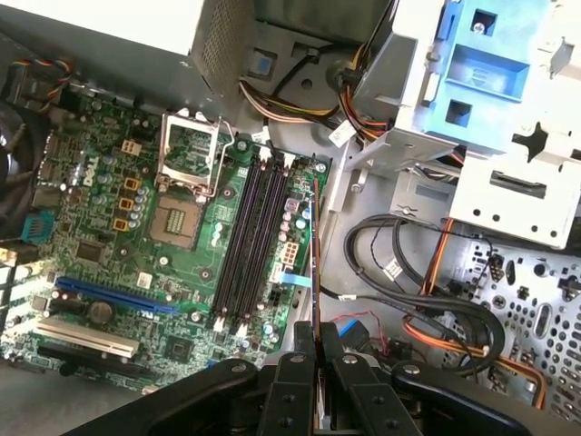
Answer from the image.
Which would the camera see as farther away: the motherboard or the blue drive bracket @ (485, 44)?
Answer: the motherboard
Check whether the width of the motherboard is under 330 mm. Answer yes or no.
Answer: yes
